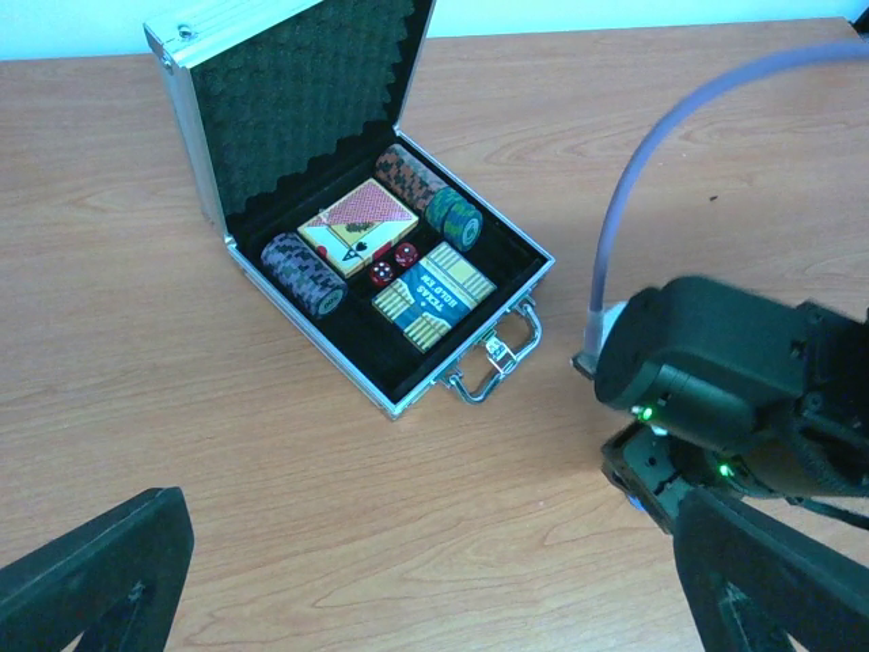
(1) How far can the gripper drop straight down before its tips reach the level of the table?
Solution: 32.6 centimeters
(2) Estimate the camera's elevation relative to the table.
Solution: 42.6 centimeters
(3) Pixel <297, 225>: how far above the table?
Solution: 2.7 centimeters
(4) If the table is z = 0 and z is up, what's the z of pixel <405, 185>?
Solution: 3.6 centimeters
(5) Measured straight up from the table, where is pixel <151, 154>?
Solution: 0.0 centimeters
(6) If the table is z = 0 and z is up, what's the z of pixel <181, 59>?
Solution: 23.4 centimeters
